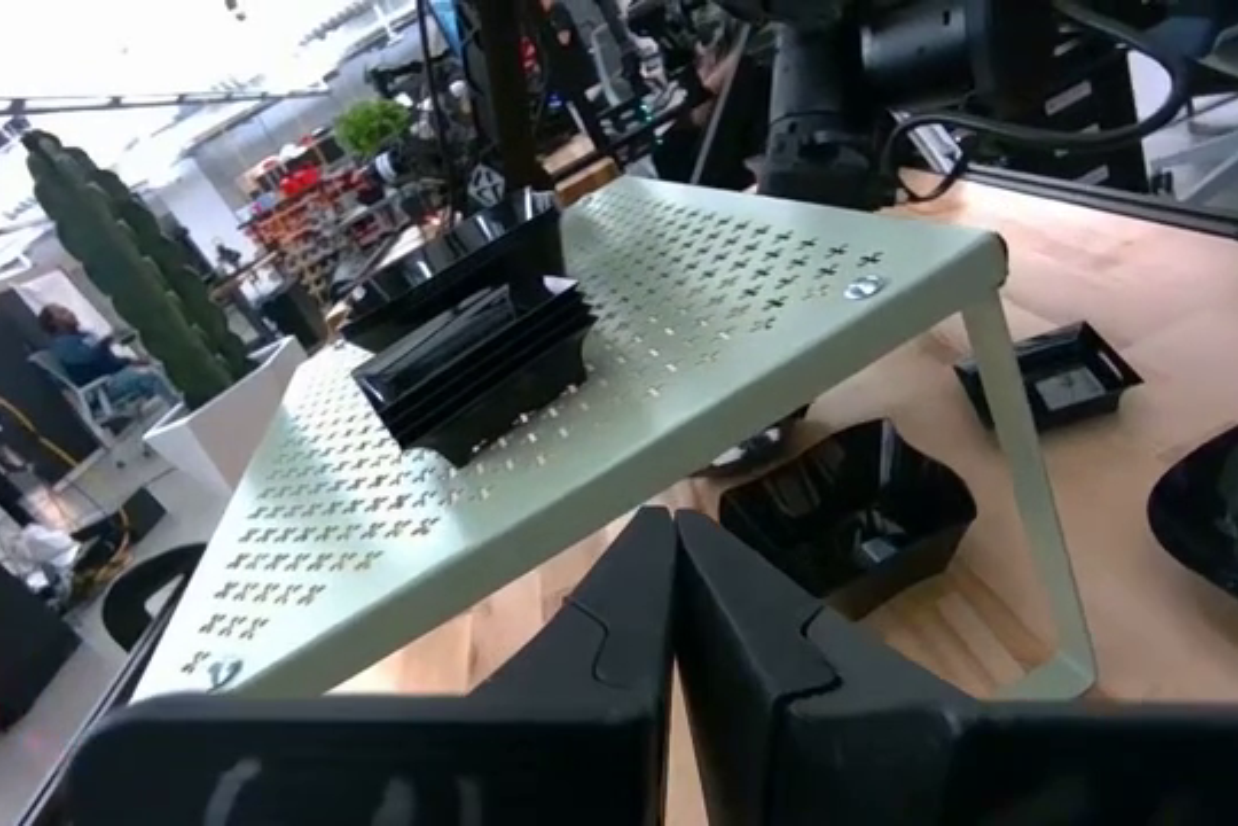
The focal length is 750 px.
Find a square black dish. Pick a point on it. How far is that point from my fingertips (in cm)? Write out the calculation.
Where the fingertips would meet: at (684, 550), depth ≈ 11.0 cm
Square black dish: at (856, 515), depth ≈ 33.4 cm
Forward = object depth - fingertip depth = 33.4 - 11.0 = 22.4 cm
Right of the fingertips ≈ 9.8 cm
Down from the fingertips ≈ 2.4 cm
Straight-line distance = √(forward² + right² + down²) = √(22.4² + 9.8² + 2.4²) = 24.6 cm
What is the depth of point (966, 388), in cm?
38.3
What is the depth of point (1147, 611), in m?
0.25
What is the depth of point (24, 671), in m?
3.22
